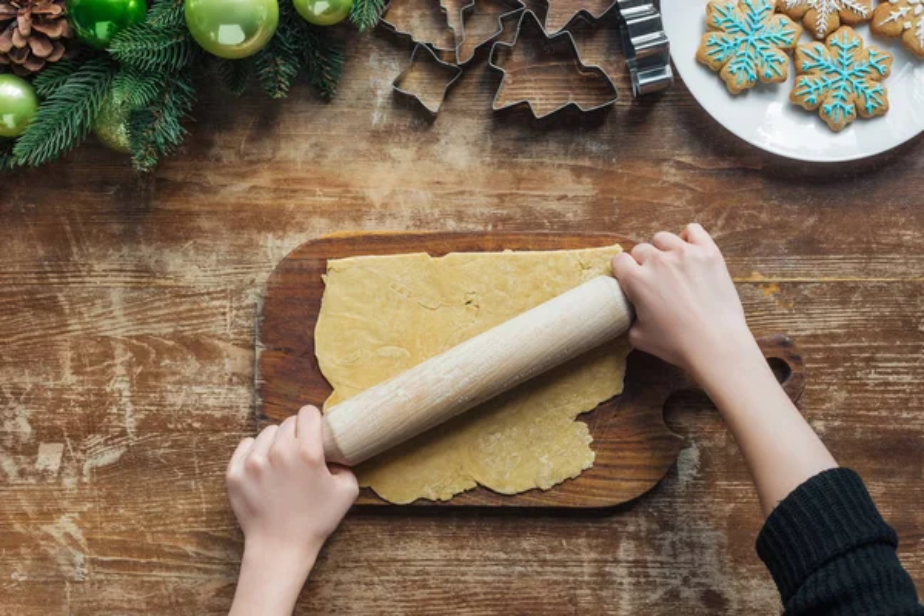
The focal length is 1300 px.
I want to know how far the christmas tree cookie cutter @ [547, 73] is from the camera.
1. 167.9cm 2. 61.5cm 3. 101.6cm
3
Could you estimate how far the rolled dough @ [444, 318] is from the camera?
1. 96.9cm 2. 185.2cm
1
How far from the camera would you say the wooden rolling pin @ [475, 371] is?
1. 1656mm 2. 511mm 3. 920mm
3
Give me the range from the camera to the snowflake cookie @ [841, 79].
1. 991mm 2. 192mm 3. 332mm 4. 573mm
1
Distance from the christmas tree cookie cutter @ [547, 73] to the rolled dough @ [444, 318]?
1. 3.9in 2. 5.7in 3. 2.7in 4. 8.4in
4
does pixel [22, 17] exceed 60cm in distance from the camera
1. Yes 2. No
1
